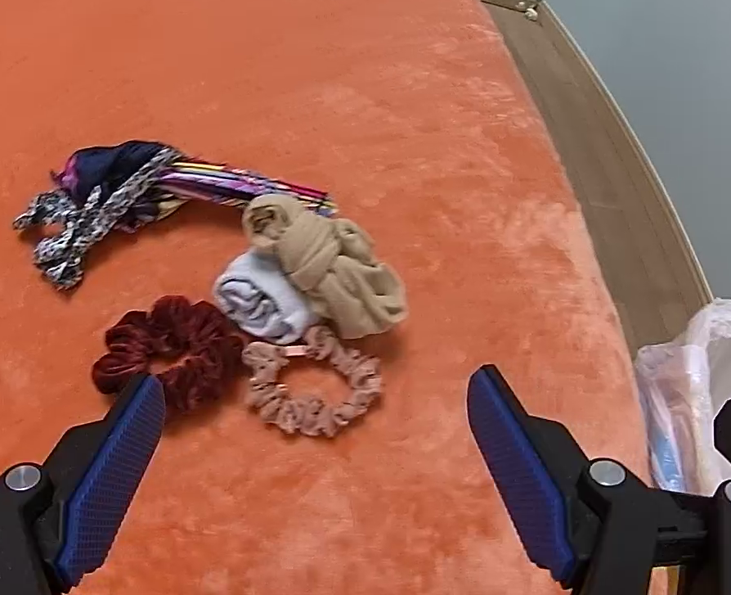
the surface at column 724, row 385 camera distance: 18.0 inches
the surface at column 314, row 500 camera distance: 10.5 inches
the surface at column 417, row 206 camera distance: 15.8 inches
the surface at column 67, row 539 camera distance: 2.5 inches
the surface at column 42, row 359 camera distance: 10.4 inches
the surface at column 399, row 457 camera distance: 11.5 inches
sensor-to-surface at column 648, row 220 distance: 50.5 inches
